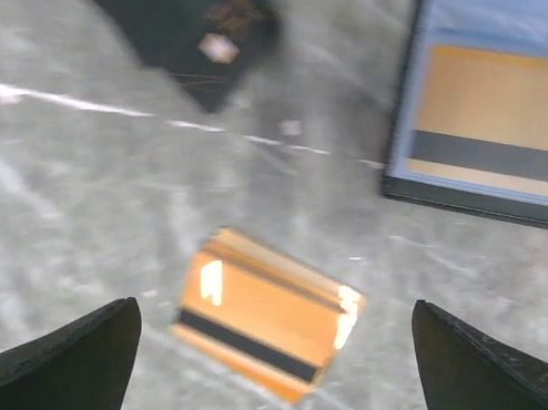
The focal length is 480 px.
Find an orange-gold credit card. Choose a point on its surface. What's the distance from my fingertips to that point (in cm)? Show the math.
Where the fingertips would meet: at (274, 310), depth ≈ 14.9 cm
Orange-gold credit card: at (266, 313), depth ≈ 25.8 cm
Ahead = object depth − fingertip depth = 25.8 − 14.9 = 10.9 cm
Right of the fingertips ≈ -0.8 cm
Down from the fingertips ≈ 1.4 cm
Total distance = √(ahead² + right² + down²) = √(10.9² + (-0.8)² + 1.4²) = 11.0 cm
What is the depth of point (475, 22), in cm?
19.4
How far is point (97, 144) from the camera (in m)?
0.260
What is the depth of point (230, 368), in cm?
28.5
